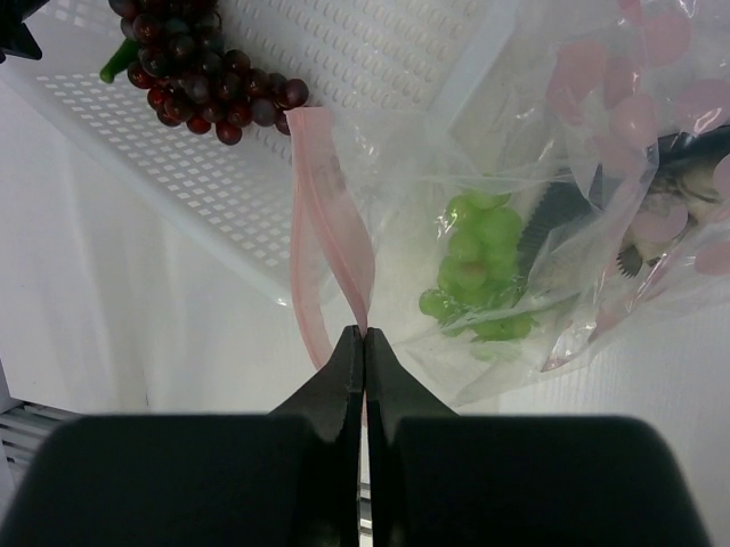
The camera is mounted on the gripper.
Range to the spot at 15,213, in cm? Depth: 53.4 centimetres.
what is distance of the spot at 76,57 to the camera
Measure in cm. Around 36.3 centimetres.
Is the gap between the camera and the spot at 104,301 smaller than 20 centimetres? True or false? false
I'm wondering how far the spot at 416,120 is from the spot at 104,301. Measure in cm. About 41.3 centimetres, straight-line.
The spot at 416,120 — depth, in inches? 12.8 inches.
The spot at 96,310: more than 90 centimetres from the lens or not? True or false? false
